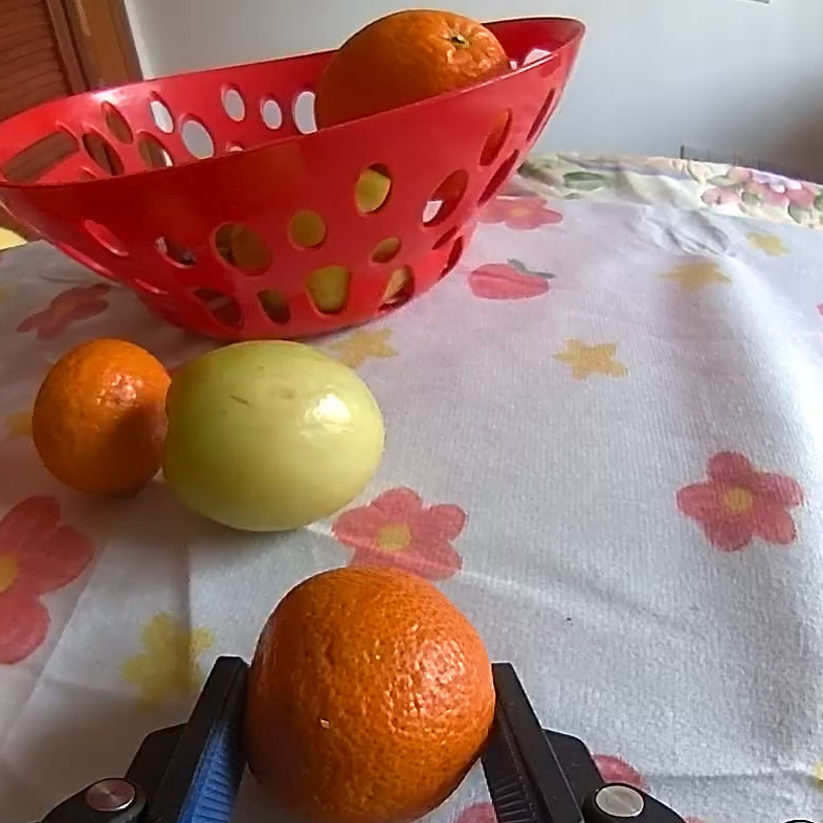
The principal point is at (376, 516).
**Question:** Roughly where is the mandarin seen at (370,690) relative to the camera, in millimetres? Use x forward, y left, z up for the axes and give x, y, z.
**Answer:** (90, -1, -26)

